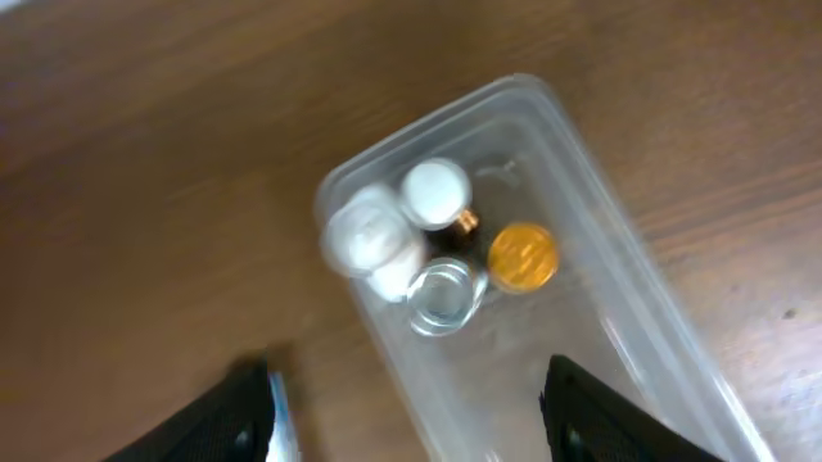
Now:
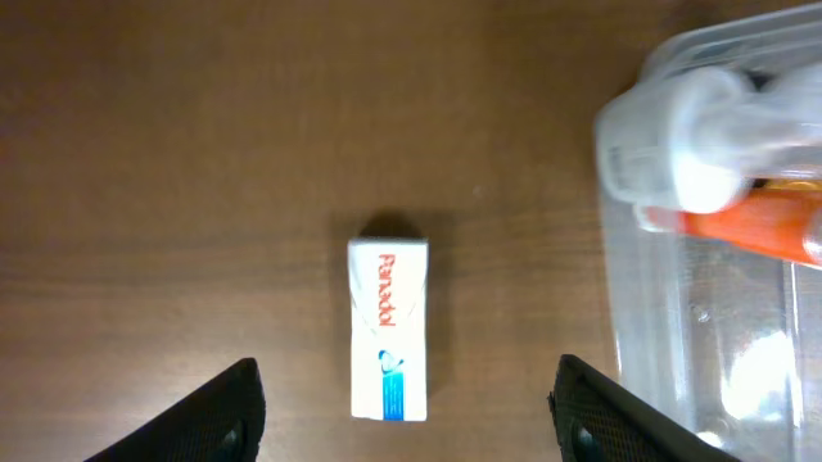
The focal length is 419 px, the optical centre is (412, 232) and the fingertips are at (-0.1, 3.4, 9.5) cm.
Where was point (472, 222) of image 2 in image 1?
[310, 345]
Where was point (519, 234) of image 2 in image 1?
[349, 345]
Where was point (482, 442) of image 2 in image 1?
out of view
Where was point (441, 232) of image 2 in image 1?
[290, 360]
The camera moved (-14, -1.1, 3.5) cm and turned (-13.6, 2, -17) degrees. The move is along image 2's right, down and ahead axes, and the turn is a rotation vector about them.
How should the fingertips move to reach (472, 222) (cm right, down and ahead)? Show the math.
Match in image 1: (310, 345)
Lens distortion: small
With the camera's turn undone = (310, 345) rotated by (13.6, -2, 17) degrees = (284, 209)
Parallax in x = 284 − 472 = -188 px
Pixels from centre = 284 − 412 = -128 px
Depth = (focal length × move right − pixels from centre × move ahead) / parallax = (419 × (-14) − (-128) × 3.5) / (-188) = (-5866 − (-448)) / (-188) = -5418 / (-188) = 28.8 cm
Right of the camera = (x − centre x) × depth / focal length = (472 − 412) × 28.8 / 419 = 4.1 cm
Down from the camera = (y − centre y) × depth / focal length = (222 − 232) × 28.8 / 419 = -0.7 cm
From the fingertips = (right, down, depth) − fingertips = (4.1, -0.7, 28.8) − (-0.1, 3.4, 9.5) = (4.2, -4.1, 19.3) cm
Between the fingers? no
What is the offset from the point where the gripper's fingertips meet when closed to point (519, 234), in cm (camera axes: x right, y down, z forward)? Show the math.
Match in image 1: (349, 345)
Lens distortion: small
With the camera's turn undone = (349, 345) rotated by (13.6, -2, 17) degrees = (321, 220)
Parallax in x = 321 − 519 = -198 px
Pixels from centre = 321 − 412 = -91 px
Depth = (focal length × move right − pixels from centre × move ahead) / parallax = (419 × (-14) − (-91) × 3.5) / (-198) = (-5866 − (-318.5)) / (-198) = -5547.5 / (-198) = 28.0 cm
Right of the camera = (x − centre x) × depth / focal length = (519 − 412) × 28.0 / 419 = 7.2 cm
Down from the camera = (y − centre y) × depth / focal length = (234 − 232) × 28.0 / 419 = 0.1 cm
From the fingertips = (right, down, depth) − fingertips = (7.2, 0.1, 28.0) − (-0.1, 3.4, 9.5) = (7.3, -3.3, 18.5) cm
Between the fingers? no
